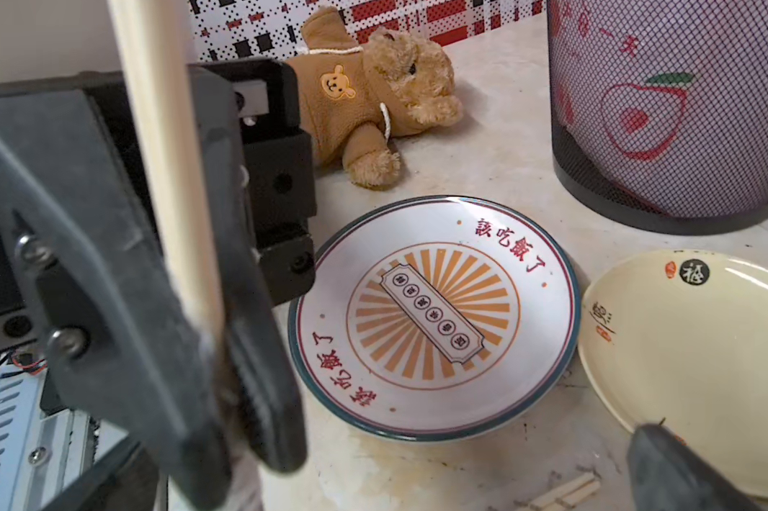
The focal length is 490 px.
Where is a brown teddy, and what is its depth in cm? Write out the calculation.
Location: (379, 88)
Edges: (343, 164), (398, 31)
Size in the image = √((398 - 343)² + (164 - 31)²) = 144 px
Real size ≈ 14.0 cm
Depth = focal length · real size / size in the image = 490 · 14.0 / 144 = 47.6 cm
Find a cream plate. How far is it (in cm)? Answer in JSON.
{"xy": [715, 352], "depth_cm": 29.5}
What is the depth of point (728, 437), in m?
0.26
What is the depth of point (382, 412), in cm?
28.8
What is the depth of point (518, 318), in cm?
33.2
